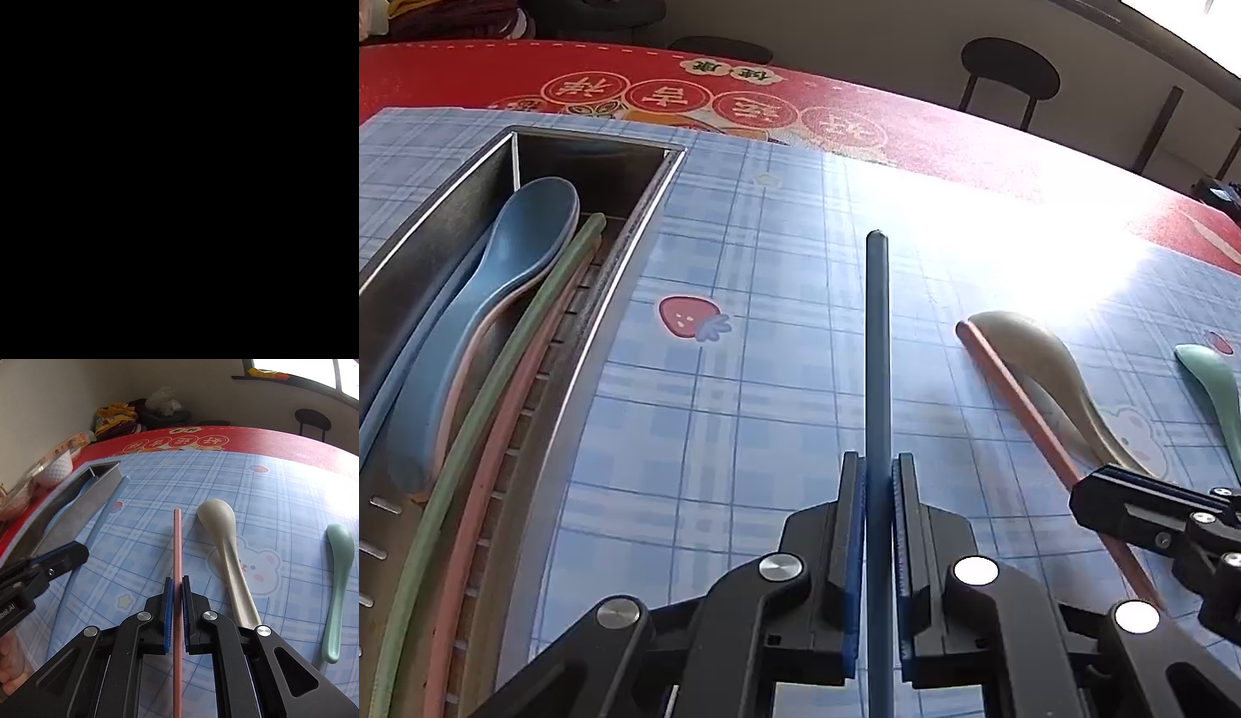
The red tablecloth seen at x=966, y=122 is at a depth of 18.8 inches.
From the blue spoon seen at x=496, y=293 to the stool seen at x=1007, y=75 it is 46.9 inches.
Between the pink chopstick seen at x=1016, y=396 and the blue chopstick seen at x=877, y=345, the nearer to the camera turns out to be the blue chopstick.
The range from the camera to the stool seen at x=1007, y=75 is 39.5 inches.
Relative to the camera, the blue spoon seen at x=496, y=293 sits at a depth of 6.3 inches.
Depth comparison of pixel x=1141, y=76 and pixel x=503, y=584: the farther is pixel x=1141, y=76.
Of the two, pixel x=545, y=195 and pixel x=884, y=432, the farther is pixel x=545, y=195.
